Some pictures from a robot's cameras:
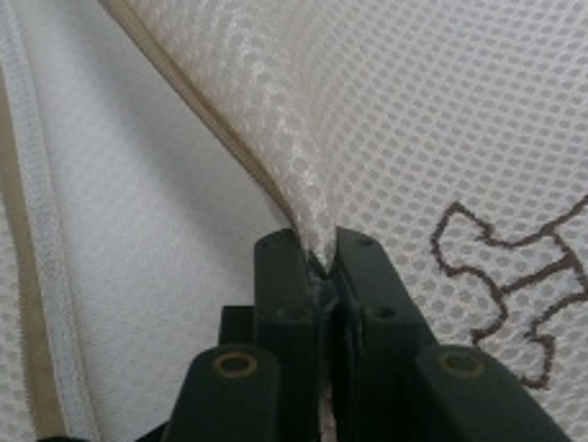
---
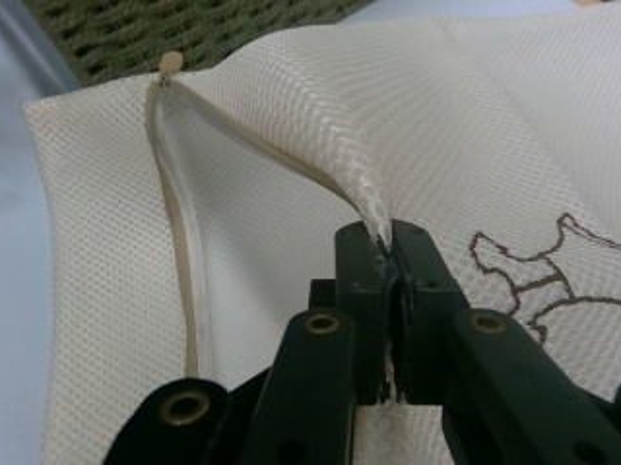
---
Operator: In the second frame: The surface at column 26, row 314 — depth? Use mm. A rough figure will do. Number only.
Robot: 243
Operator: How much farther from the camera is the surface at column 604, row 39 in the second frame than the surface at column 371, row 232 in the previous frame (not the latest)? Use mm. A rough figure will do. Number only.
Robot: 139
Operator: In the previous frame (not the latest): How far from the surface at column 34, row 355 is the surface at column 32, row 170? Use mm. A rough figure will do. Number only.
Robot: 45
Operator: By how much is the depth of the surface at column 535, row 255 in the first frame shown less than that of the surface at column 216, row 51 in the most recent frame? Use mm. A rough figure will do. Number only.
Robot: 131
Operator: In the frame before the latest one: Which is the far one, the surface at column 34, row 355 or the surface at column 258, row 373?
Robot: surface at column 34, row 355
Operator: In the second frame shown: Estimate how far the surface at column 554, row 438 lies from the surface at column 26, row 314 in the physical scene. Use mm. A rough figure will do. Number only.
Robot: 270
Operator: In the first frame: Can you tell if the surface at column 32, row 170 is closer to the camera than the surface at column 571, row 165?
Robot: Yes
